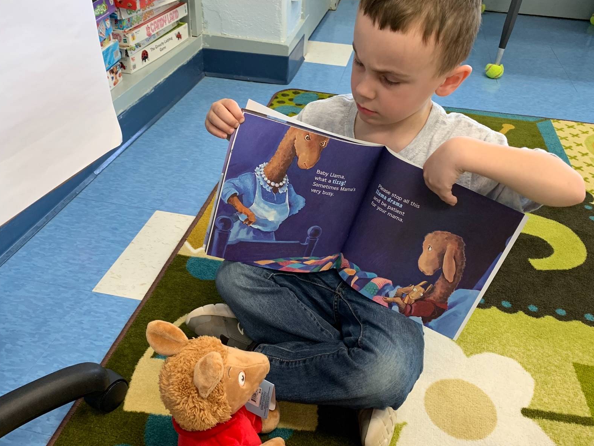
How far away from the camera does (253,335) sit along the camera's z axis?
0.80 m

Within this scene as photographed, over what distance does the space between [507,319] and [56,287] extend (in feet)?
2.69

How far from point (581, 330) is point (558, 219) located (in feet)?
1.18

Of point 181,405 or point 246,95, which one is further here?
point 246,95

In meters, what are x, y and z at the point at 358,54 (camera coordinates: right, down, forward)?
(0.07, -0.21, 0.61)

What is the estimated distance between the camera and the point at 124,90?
1298 millimetres

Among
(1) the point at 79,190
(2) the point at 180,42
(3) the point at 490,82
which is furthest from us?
(3) the point at 490,82

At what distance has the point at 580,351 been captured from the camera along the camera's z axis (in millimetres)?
857

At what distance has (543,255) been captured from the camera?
3.50 ft

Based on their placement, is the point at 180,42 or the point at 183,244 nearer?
the point at 183,244

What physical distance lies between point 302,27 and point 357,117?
1269 mm

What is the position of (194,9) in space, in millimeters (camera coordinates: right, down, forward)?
(-333, -693, 1628)

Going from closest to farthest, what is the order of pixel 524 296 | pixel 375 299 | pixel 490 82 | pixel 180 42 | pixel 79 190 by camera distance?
1. pixel 375 299
2. pixel 524 296
3. pixel 79 190
4. pixel 180 42
5. pixel 490 82

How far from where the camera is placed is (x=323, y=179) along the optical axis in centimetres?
65

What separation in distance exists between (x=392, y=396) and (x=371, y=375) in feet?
0.16

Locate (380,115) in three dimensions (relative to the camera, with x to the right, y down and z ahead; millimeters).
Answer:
(107, -138, 639)

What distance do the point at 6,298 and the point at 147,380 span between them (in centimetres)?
33

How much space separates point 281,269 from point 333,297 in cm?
9

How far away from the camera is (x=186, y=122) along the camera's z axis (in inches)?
58.4

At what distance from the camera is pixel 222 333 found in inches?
32.8

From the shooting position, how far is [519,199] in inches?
24.5

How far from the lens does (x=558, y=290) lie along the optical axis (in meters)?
0.98

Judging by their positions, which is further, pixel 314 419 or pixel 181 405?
pixel 314 419
